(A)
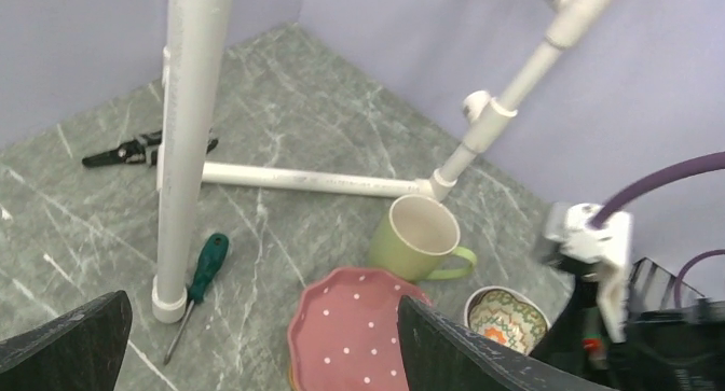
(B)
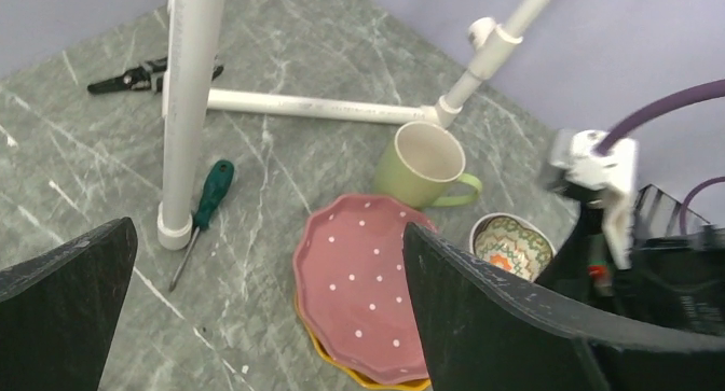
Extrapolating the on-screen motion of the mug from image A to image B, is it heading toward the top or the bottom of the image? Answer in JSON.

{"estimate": "the top"}

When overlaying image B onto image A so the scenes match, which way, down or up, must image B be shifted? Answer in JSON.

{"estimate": "down"}

